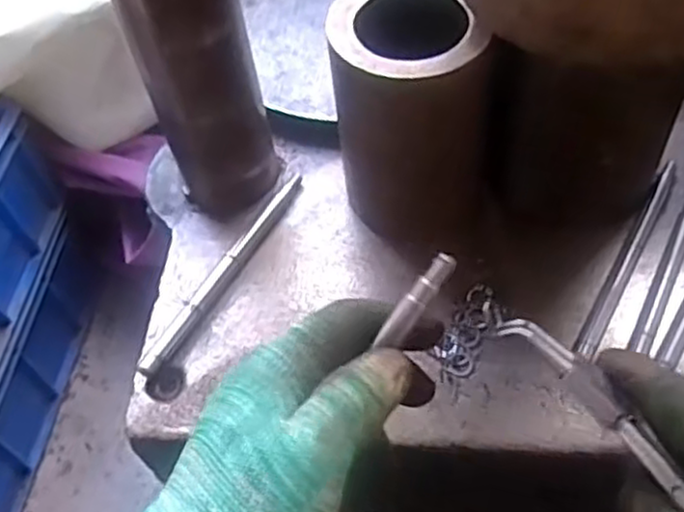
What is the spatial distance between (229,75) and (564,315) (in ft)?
0.782

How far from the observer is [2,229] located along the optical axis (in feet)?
2.584

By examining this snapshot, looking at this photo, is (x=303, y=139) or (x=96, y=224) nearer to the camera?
(x=303, y=139)

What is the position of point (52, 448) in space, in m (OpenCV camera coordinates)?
(-0.334, 0.223, 0.876)

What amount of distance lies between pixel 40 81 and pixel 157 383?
51.4 cm

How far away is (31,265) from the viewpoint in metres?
0.851

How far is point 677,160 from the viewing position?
48.9 centimetres

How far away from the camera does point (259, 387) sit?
0.282 metres

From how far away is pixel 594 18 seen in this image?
312 millimetres

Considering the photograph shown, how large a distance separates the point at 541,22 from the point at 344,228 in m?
0.198

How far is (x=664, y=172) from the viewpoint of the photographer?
477mm

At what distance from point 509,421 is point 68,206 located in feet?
2.096

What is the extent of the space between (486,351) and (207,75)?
0.221 m

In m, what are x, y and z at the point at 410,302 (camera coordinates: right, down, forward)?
(0.029, 0.019, 0.311)

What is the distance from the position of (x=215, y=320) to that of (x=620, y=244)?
0.250 m

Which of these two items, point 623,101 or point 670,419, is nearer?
point 670,419

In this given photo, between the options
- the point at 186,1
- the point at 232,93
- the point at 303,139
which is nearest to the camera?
the point at 186,1

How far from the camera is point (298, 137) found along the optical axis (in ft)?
1.716

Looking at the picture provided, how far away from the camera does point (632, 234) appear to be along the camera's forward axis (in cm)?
45.2

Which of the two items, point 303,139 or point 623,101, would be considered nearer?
point 623,101

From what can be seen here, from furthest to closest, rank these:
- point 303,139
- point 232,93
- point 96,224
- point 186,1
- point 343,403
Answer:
point 96,224 > point 303,139 > point 232,93 > point 186,1 > point 343,403

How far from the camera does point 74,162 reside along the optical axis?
0.883 meters

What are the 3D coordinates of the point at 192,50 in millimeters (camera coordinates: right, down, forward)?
(-79, -109, 400)
